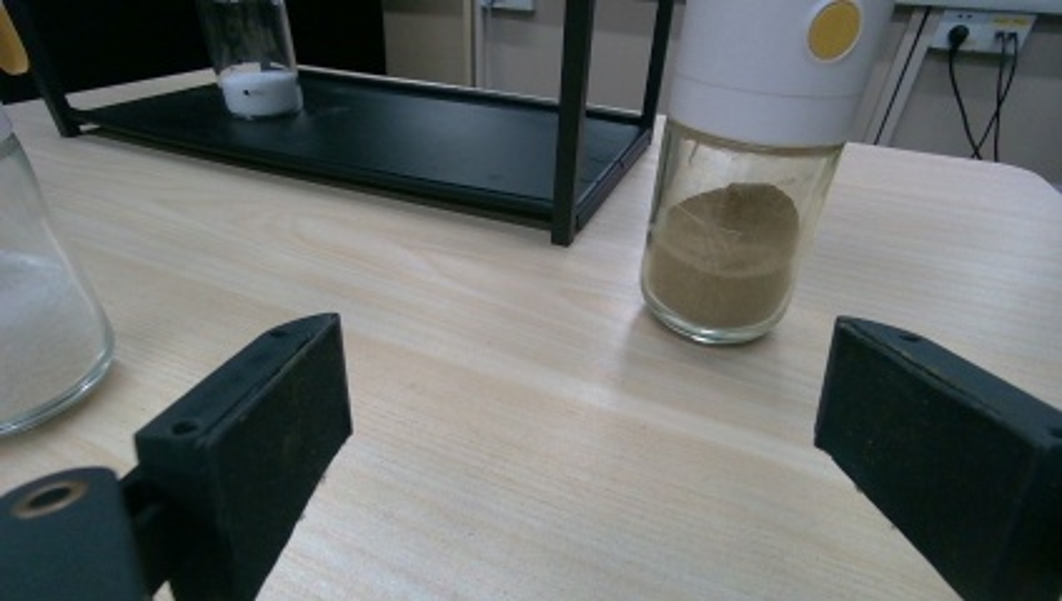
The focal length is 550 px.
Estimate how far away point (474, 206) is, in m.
0.312
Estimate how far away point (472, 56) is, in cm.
172.2
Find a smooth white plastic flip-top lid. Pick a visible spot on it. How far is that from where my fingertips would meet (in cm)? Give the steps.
Where the fingertips would meet: at (573, 332), depth ≈ 11.2 cm
Smooth white plastic flip-top lid: at (775, 56), depth ≈ 15.3 cm
Forward = object depth - fingertip depth = 15.3 - 11.2 = 4.1 cm
Right of the fingertips ≈ 6.0 cm
Down from the fingertips ≈ -7.6 cm
Straight-line distance = sqrt(forward^2 + right^2 + down^2) = sqrt(4.1^2 + 6.0^2 + (-7.6)^2) = 10.5 cm
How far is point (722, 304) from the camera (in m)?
0.198
